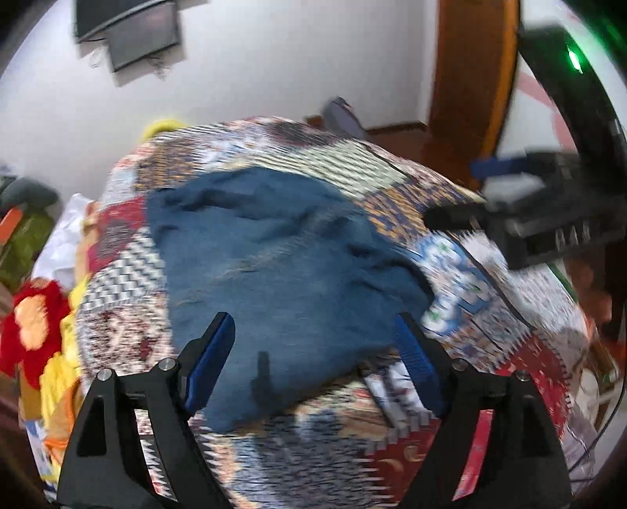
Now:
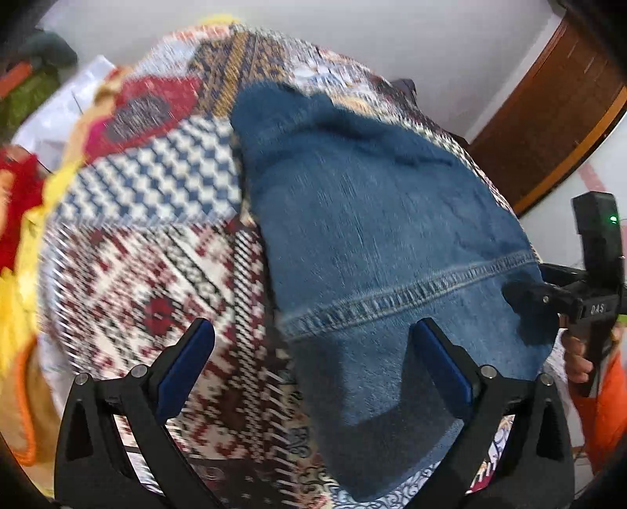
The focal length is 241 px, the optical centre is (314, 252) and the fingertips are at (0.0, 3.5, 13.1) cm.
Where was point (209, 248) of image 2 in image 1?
[162, 302]
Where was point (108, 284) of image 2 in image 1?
[117, 340]
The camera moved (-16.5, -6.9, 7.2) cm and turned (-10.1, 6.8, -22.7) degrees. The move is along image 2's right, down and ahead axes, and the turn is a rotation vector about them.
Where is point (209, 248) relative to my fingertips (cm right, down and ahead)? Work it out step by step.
In image 1: (162, 302)
Lens distortion: too large to triangulate
Depth: about 19.4 cm
Right of the camera: about -9.0 cm
Down from the camera: about -0.4 cm
From the fingertips = (right, down, depth) - fingertips = (-9.0, -0.4, 19.4) - (0.0, 3.5, 13.1) = (-9.0, -3.9, 6.3) cm
Between the fingers? no
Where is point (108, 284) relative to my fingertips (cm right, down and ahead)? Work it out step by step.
In image 1: (117, 340)
Lens distortion: too large to triangulate
Depth: about 15.9 cm
Right of the camera: about -18.8 cm
Down from the camera: about 2.9 cm
From the fingertips = (right, down, depth) - fingertips = (-18.8, 2.9, 15.9) - (0.0, 3.5, 13.1) = (-18.8, -0.6, 2.8) cm
Between the fingers? no
